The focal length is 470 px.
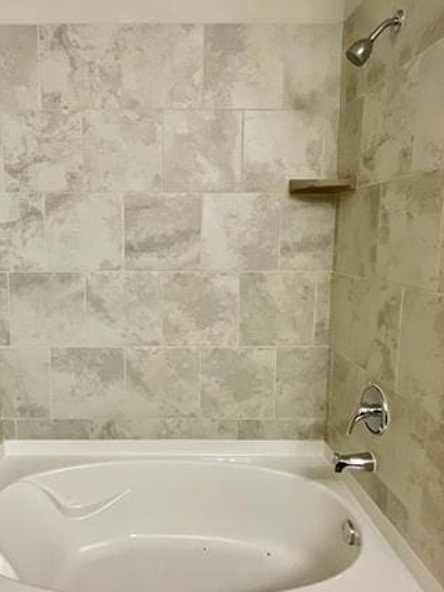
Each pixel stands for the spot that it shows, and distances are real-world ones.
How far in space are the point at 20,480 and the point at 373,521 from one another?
1.18 m

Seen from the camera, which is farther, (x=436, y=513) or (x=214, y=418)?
(x=214, y=418)

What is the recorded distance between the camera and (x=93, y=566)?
1666mm

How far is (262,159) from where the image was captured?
5.76 ft

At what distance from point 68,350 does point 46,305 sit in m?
0.20

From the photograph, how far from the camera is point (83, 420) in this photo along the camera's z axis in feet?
5.96

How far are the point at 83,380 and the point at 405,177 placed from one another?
1292mm

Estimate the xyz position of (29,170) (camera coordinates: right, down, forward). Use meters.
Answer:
(-0.71, -0.46, 1.65)

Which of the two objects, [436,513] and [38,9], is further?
[38,9]

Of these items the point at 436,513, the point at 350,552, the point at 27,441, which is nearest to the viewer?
the point at 436,513

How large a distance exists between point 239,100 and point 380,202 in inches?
24.9

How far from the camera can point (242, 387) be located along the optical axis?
187cm

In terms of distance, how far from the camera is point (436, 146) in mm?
1197

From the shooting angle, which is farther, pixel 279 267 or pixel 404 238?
pixel 279 267

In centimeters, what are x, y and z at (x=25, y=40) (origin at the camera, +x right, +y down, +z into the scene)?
(-70, -90, 158)

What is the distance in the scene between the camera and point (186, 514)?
184 centimetres

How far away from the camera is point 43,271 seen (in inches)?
67.0

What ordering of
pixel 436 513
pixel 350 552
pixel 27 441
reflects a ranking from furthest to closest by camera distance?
pixel 27 441 > pixel 350 552 > pixel 436 513

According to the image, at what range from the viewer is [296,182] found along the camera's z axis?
5.71ft

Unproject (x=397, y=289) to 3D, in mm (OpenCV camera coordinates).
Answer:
(468, -18, 1372)

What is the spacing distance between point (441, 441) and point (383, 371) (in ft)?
0.99

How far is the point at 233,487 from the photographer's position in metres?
1.83

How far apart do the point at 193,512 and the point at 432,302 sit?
1.21m
